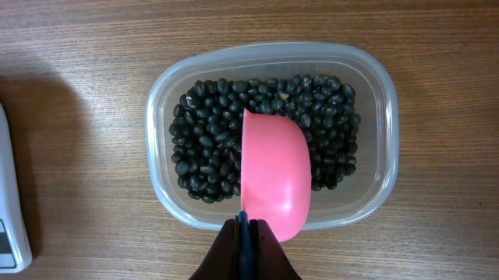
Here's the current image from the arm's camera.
How far does the pink scoop at (276, 177) sit from the gripper fingertips? -> About 3.5 centimetres
Compute the x-y correction (gripper frame, no approach) needed to point the gripper at the scale at (16, 257). -> 23.0 centimetres to the left, 13.9 centimetres down
In order to align with the bowl at (279, 59), should the arm translate left or right? -> Right
